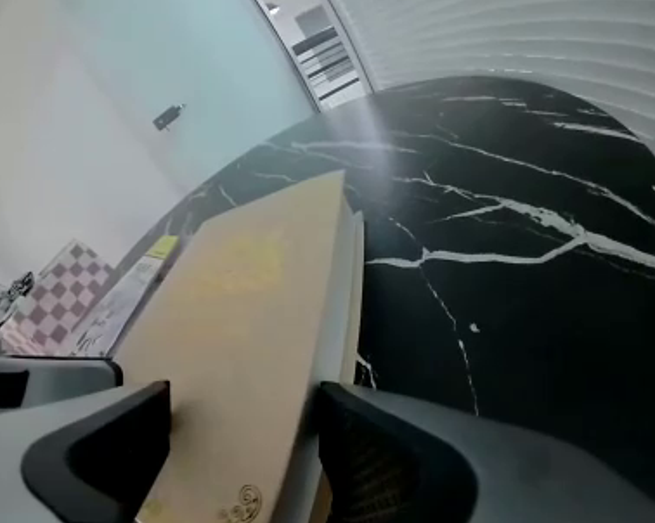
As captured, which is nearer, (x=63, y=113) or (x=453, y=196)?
(x=453, y=196)

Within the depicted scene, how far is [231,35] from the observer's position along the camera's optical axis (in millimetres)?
1124

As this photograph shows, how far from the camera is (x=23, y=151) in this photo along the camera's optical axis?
0.941 m

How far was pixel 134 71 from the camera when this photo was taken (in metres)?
1.024

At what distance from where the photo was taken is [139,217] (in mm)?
1513

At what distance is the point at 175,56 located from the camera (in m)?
1.071

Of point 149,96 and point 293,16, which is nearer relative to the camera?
point 149,96

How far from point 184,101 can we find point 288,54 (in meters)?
0.672

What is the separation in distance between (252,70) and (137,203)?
1159 mm

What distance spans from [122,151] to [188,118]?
1.618ft

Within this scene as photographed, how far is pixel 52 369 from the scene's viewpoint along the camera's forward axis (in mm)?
82

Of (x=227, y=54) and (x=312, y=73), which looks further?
(x=312, y=73)

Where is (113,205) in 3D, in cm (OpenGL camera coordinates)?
(-145.8, 40.6, -140.0)

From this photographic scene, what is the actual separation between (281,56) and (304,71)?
16.1cm

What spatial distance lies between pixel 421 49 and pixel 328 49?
1400 mm

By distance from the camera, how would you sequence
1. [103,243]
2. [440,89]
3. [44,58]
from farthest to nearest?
[103,243] → [44,58] → [440,89]

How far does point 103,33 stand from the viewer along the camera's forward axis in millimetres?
826

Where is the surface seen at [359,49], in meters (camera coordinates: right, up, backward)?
(0.124, 0.586, -0.638)

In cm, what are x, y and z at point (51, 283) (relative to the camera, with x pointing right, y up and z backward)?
(-116.9, -10.4, -72.8)

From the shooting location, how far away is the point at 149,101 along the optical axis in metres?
1.150

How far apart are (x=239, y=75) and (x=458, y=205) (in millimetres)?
1611

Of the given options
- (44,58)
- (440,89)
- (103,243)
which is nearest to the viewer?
(440,89)

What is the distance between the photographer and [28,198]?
3.652 ft
